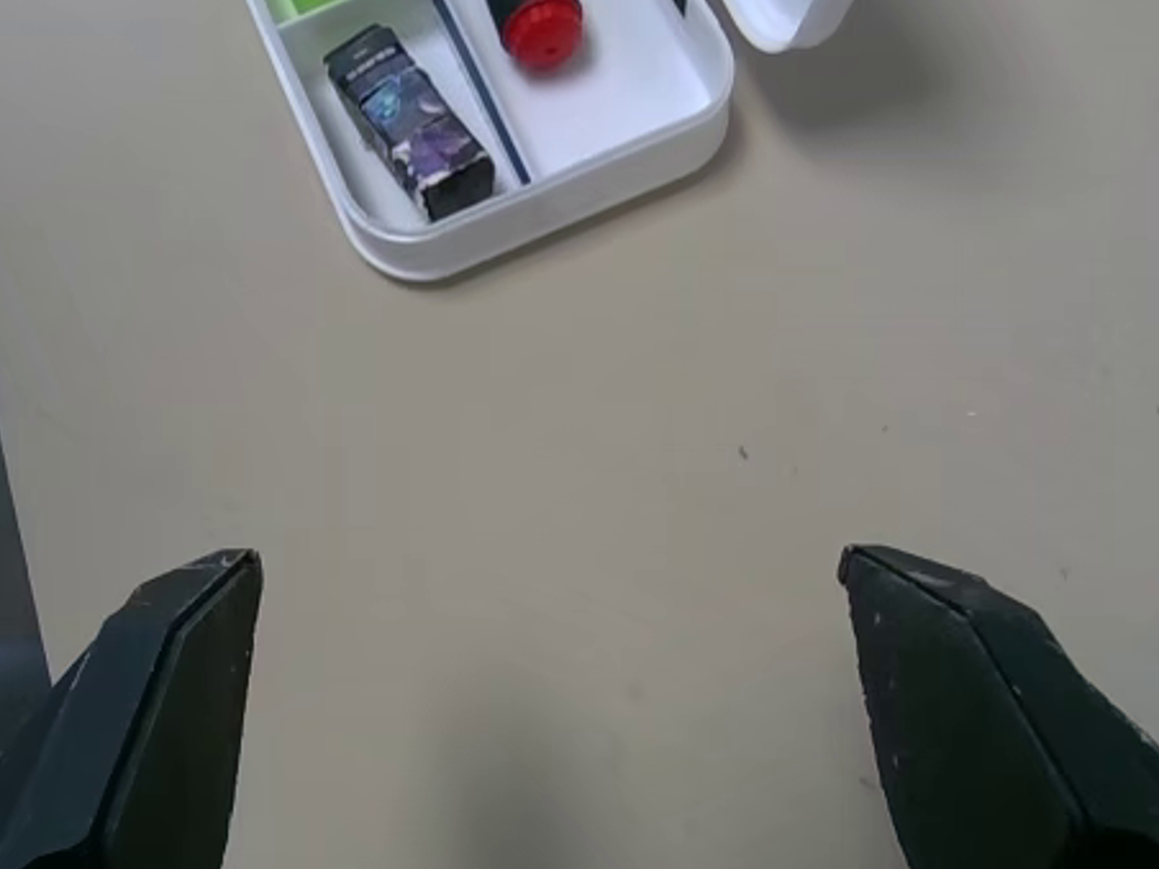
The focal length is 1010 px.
Looking through the camera, the small dark eraser block is about 20.9 centimetres away.
Side to side, the width of the small dark eraser block is about 1.7 centimetres.
